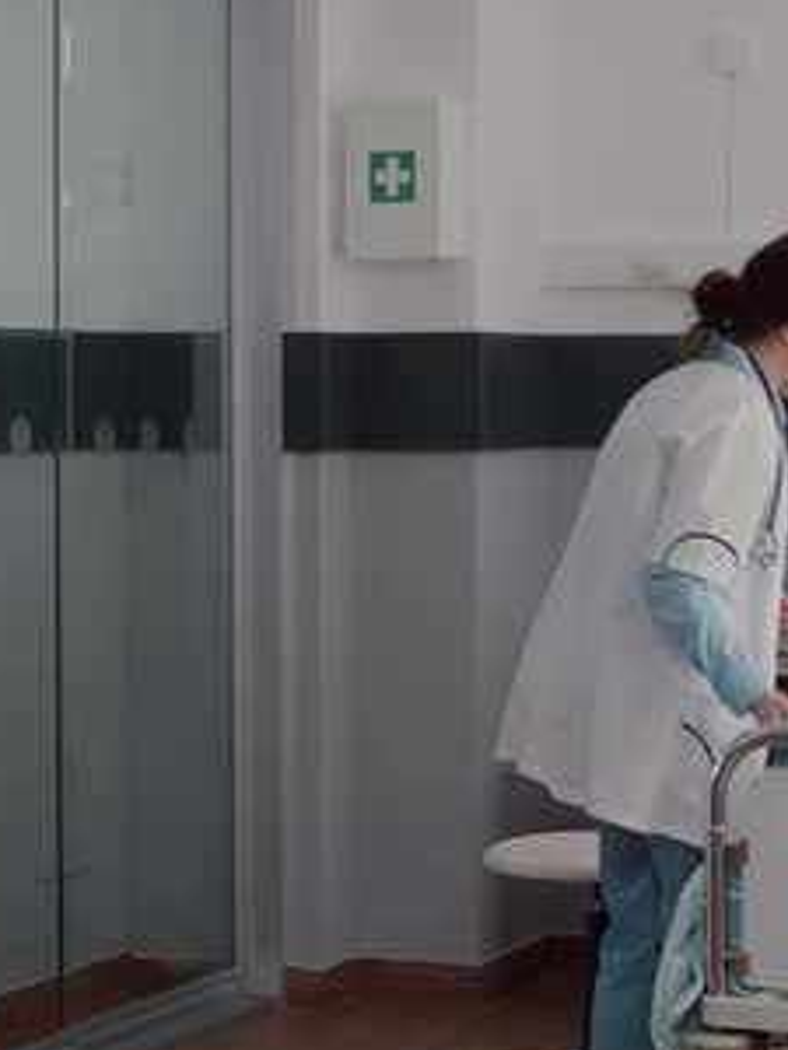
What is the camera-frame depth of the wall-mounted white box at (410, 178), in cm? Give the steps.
Edges: (403, 97), (403, 260)
Real size parallel to the image plane ≈ 33.4 cm
Apparent size = 260 − 97 = 163 px
Focal length ≈ 2860 px
Distance from the camera = focal length × real size / apparent size = 2860 × 33.4 / 163 = 586.0 cm
